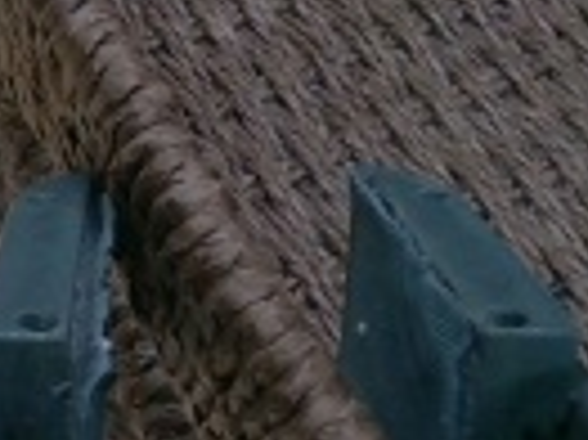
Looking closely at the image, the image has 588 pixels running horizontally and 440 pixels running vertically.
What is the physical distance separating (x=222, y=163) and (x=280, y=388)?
0.463 ft

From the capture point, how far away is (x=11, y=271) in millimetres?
80

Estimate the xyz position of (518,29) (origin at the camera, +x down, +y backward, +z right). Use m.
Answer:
(-0.048, -0.259, 0.055)

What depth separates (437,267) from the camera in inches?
3.39

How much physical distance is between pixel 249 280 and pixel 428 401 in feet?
0.059

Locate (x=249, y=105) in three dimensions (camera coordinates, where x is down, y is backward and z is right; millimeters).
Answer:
(-27, -229, -11)

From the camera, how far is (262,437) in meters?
0.087

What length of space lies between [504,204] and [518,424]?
153mm

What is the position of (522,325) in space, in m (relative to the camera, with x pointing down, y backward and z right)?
(0.008, -0.079, 0.017)

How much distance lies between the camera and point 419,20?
0.840 feet

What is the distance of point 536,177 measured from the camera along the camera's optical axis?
9.21 inches

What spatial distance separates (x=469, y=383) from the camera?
0.079 meters

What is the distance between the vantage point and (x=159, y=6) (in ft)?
0.789

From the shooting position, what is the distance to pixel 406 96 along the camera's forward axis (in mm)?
239

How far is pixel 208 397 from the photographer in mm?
98
